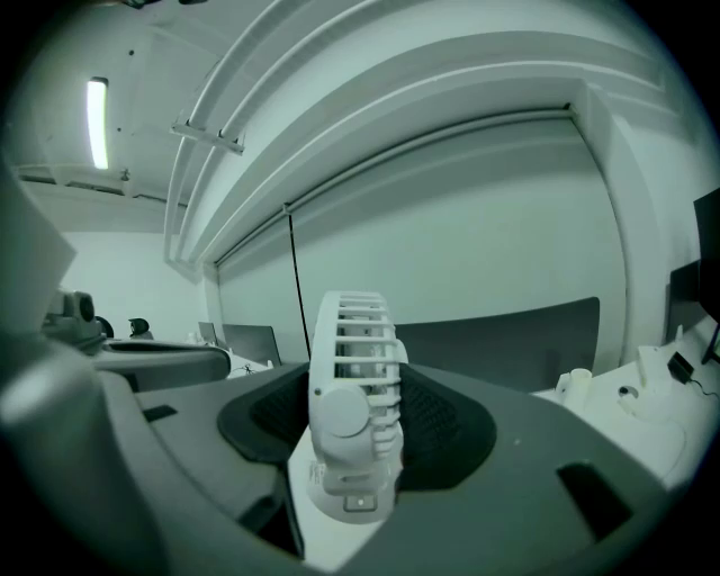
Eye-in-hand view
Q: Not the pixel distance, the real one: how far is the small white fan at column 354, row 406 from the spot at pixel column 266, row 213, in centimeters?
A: 142.7
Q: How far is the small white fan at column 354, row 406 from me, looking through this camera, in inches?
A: 2.7
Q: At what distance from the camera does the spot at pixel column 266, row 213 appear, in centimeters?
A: 115.8
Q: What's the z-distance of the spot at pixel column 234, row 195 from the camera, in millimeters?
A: 1082
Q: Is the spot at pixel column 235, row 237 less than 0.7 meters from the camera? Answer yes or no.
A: No
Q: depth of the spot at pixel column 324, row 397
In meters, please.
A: 0.069
